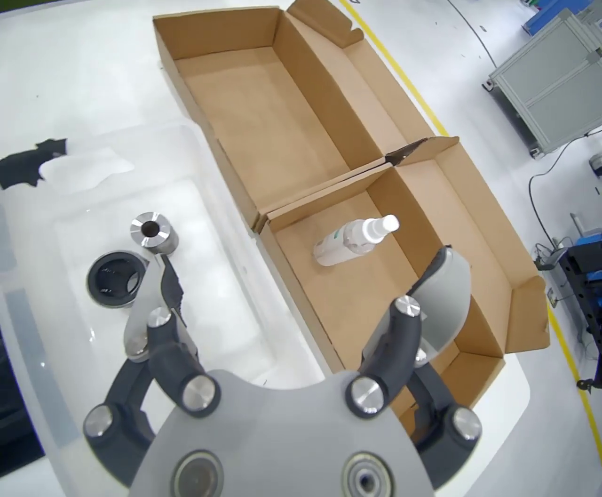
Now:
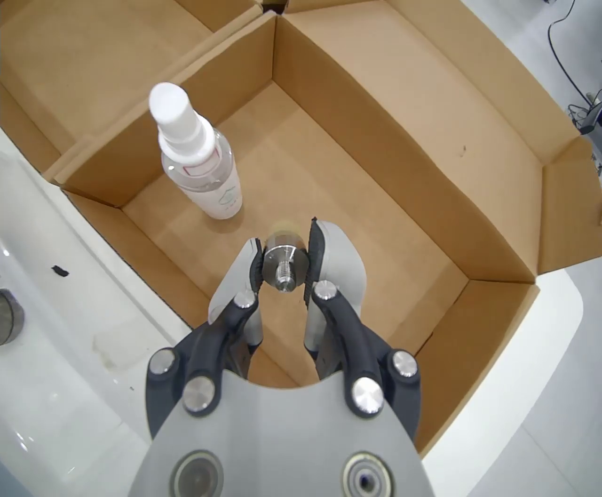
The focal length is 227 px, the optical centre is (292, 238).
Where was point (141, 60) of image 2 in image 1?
[294, 150]
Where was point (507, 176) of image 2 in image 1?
[491, 289]
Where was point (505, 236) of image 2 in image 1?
[489, 325]
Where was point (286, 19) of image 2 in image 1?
[395, 169]
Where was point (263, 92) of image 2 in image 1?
[359, 195]
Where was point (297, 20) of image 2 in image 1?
[400, 171]
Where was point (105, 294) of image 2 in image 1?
[231, 293]
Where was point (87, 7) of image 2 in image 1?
[264, 99]
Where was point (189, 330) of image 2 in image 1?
[281, 336]
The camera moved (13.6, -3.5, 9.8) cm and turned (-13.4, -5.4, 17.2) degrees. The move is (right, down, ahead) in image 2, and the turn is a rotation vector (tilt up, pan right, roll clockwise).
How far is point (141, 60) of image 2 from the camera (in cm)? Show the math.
Match in image 1: (294, 150)
Lens distortion: too large to triangulate
Estimated depth ≈ 22.2 cm
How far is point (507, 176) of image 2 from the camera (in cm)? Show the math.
Match in image 1: (491, 289)
Lens distortion: too large to triangulate
Estimated depth ≈ 21.3 cm
